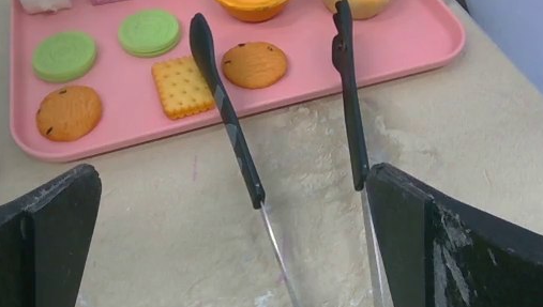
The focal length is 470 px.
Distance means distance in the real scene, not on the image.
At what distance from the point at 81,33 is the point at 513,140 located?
0.969ft

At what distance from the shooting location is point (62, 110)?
0.927ft

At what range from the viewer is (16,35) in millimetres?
323

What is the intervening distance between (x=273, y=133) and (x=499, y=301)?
0.215m

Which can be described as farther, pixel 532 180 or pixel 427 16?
pixel 427 16

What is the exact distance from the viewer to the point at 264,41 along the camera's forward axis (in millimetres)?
331

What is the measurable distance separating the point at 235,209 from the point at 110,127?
0.097 meters

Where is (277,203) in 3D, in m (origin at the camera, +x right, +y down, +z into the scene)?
(0.003, 0.027, 0.260)

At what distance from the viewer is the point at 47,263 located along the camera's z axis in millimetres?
102

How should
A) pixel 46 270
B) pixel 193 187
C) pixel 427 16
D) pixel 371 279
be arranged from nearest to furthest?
1. pixel 46 270
2. pixel 371 279
3. pixel 193 187
4. pixel 427 16

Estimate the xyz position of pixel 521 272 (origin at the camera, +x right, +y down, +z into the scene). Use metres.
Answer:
(0.037, 0.018, 0.074)

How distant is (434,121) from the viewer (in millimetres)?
297

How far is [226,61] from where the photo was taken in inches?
12.26

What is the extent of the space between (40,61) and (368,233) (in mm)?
241

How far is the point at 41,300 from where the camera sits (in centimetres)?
9.9

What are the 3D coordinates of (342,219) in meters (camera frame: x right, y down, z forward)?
(0.037, 0.035, 0.256)

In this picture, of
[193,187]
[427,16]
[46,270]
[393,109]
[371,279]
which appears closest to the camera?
[46,270]

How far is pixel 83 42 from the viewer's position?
12.49 inches

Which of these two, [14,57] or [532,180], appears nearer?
[532,180]

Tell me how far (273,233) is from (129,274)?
0.252 feet

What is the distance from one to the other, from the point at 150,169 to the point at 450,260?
20.4cm

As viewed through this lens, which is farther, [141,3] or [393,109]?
[141,3]

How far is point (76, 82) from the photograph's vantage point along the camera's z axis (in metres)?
0.305
